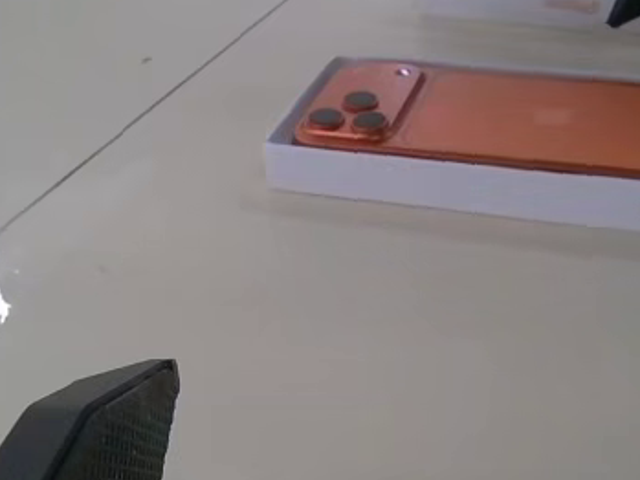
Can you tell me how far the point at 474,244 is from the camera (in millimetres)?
269

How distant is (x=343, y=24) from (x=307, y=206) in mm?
198

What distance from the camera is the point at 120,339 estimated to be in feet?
0.811

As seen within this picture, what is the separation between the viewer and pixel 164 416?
3.88 inches

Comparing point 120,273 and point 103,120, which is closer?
point 120,273

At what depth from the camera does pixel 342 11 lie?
48.1 cm

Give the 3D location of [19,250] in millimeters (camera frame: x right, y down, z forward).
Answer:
(-122, 5, 300)

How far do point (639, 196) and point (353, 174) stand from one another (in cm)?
10.9

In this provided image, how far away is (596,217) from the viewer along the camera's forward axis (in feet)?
0.876

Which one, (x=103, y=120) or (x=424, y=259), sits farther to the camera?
(x=103, y=120)

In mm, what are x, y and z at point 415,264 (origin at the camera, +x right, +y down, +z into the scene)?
(35, 9, 262)

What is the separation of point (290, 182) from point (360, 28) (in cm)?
18.3

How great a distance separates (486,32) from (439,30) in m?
0.028

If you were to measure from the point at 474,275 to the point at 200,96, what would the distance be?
0.675ft

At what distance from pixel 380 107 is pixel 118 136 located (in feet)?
0.450

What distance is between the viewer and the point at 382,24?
1.492 ft

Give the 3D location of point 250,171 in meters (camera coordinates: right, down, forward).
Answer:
(-0.031, -0.030, 0.331)

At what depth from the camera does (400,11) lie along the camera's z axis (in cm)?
47.1

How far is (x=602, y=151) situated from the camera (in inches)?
10.79

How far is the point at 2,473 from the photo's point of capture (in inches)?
2.62
